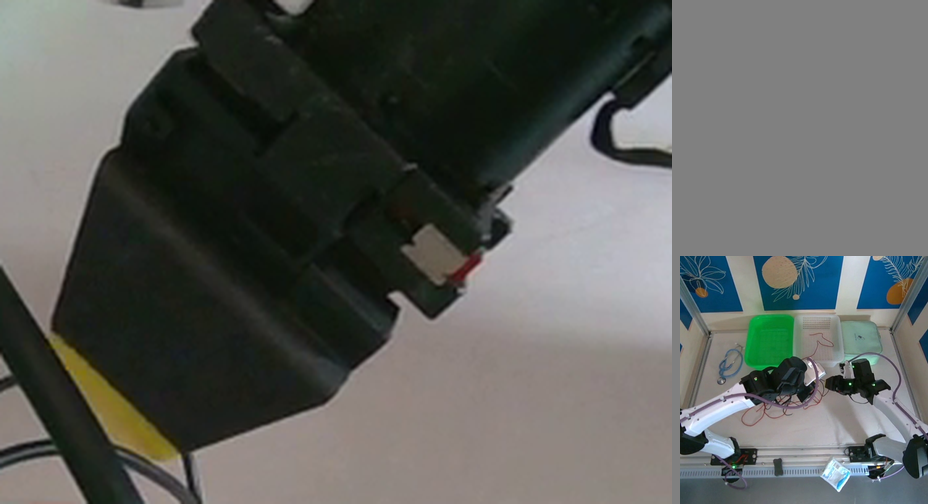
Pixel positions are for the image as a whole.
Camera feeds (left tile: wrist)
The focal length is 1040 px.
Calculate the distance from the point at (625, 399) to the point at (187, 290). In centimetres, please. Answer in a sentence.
From the point at (625, 399) to the point at (187, 290) it is 28.7cm.

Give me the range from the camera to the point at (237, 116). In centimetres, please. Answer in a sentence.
In camera coordinates, the point at (237, 116) has a depth of 18.0cm.

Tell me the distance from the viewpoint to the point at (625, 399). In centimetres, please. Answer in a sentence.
From where the picture was taken, the point at (625, 399) is about 42.8cm away.

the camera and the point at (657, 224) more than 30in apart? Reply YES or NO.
NO

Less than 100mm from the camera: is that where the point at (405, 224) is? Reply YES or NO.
NO

